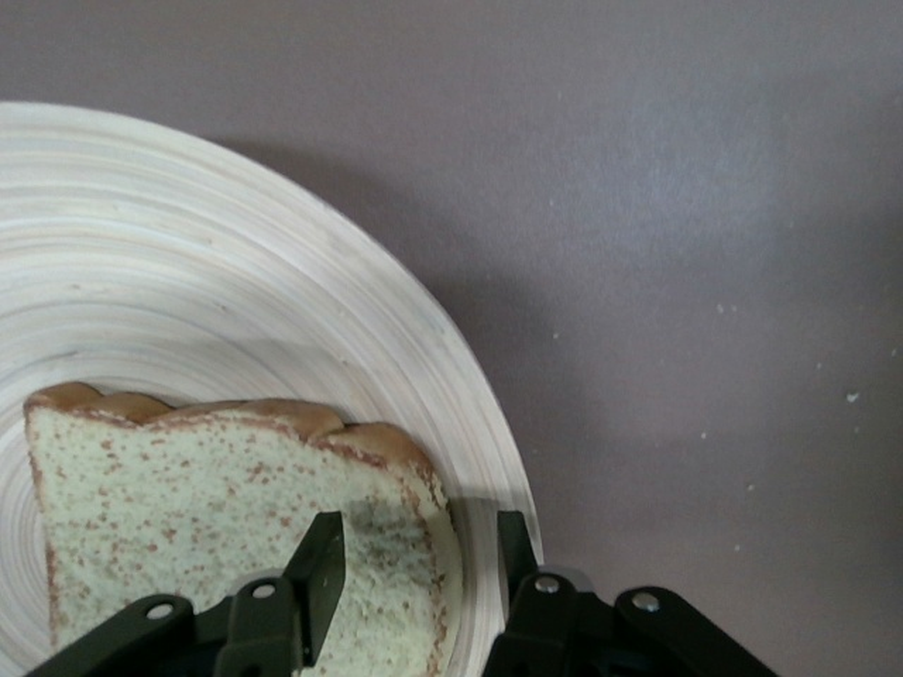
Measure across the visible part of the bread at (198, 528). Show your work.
Physical size ≈ 13.9 cm
Endpoints: (42, 516), (457, 549)
Size in the image = √((457 − 42)² + (549 − 516)²) = 416 px
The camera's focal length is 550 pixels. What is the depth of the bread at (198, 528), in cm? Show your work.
Depth = focal length × physical size ÷ size in the image = 550 × 13.9 ÷ 416 = 18.4 cm
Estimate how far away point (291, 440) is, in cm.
16.2
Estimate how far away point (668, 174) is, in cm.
18.6
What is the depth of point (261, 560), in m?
0.171
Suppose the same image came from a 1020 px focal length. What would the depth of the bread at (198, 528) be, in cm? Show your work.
Depth = focal length × physical size ÷ size in the image = 1020 × 13.9 ÷ 416 = 34.1 cm
